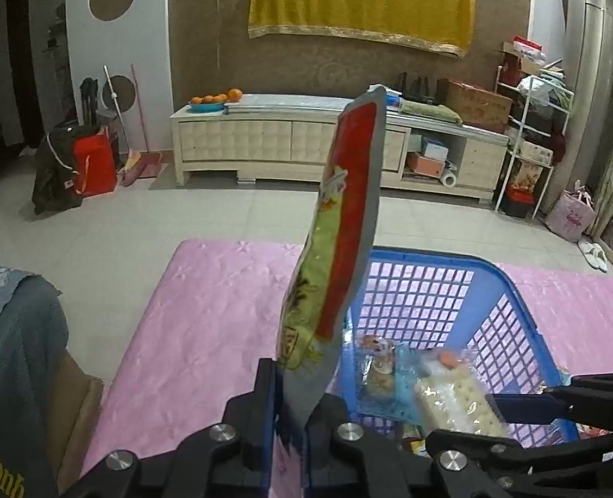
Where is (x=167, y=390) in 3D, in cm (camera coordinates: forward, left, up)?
(29.8, 14.2, -14.4)

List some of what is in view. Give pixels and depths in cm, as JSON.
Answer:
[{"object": "red pouch", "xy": [332, 262], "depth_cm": 8.6}]

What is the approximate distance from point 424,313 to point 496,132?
1655 millimetres

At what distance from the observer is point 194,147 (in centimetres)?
151.6

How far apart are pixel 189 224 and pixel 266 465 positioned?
1.388 meters

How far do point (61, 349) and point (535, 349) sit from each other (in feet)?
2.286

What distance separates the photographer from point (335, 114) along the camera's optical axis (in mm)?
1442

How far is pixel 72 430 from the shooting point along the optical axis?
477 mm

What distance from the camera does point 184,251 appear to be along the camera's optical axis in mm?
489

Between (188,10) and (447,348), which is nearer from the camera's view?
(447,348)

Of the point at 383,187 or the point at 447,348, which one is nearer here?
the point at 447,348

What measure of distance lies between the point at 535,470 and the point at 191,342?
0.349 m

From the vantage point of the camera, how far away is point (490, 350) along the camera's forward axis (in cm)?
28.6

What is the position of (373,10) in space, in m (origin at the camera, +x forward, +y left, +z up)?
(1.362, -0.358, 1.228)

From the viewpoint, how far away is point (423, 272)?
309 millimetres

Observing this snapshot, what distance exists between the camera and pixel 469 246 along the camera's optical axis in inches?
54.13

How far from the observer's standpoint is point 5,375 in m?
0.307

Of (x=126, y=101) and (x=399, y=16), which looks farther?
(x=126, y=101)
